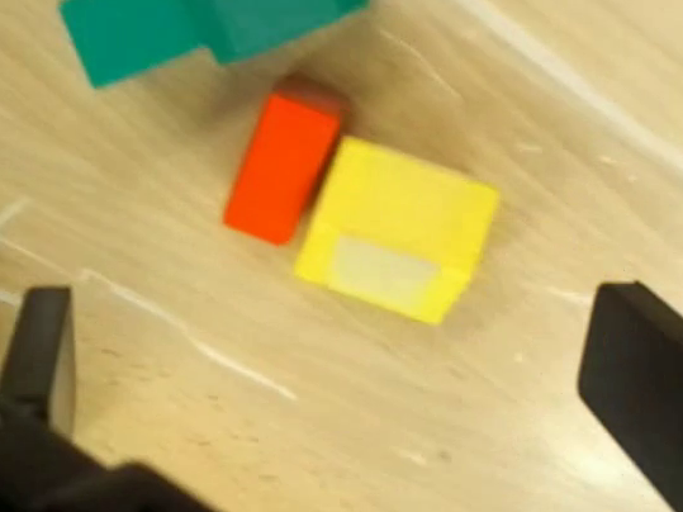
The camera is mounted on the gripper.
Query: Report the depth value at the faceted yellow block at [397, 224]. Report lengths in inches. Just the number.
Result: 9.1
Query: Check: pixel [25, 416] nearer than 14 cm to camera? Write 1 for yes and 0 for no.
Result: 1
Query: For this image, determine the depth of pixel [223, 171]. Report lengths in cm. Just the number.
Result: 26.7
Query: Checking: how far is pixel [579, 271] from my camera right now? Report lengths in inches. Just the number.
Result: 10.6
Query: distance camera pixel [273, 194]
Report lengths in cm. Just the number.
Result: 23.9
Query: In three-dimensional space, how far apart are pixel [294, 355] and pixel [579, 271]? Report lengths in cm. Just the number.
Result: 8.4
